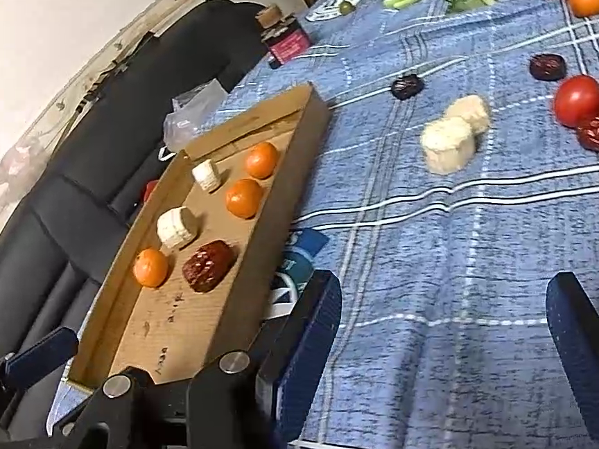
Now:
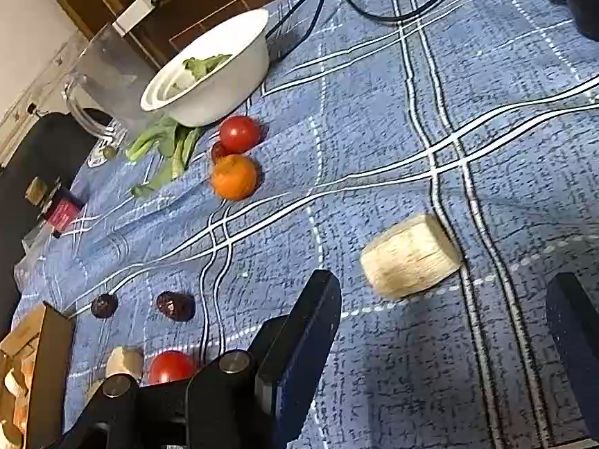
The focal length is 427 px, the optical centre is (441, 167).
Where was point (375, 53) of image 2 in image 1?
out of view
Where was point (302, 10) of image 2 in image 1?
out of view
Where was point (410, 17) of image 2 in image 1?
out of view
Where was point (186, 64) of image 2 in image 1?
out of view
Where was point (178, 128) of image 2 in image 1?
out of view
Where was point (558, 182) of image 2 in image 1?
out of view
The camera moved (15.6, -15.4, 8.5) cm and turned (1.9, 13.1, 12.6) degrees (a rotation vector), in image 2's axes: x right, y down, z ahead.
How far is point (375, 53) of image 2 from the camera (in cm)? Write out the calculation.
In image 1: out of view, so can't triangulate
Depth by eye ≈ 31.1 cm
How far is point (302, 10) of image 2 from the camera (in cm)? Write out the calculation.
In image 1: out of view, so can't triangulate
Depth by eye ≈ 45.8 cm
